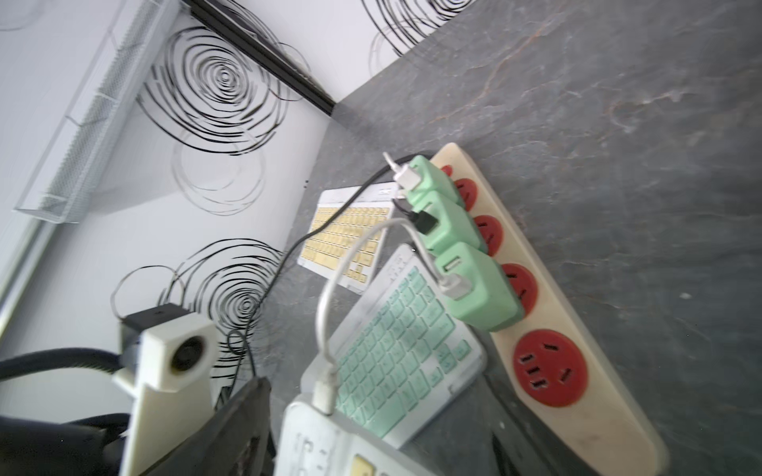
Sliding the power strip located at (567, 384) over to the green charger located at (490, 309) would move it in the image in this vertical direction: up.
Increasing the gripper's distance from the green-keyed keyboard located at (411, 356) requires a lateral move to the left.
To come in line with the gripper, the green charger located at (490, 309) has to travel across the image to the left.
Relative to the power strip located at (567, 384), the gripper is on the left.
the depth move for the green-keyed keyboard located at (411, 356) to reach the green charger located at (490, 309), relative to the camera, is closer
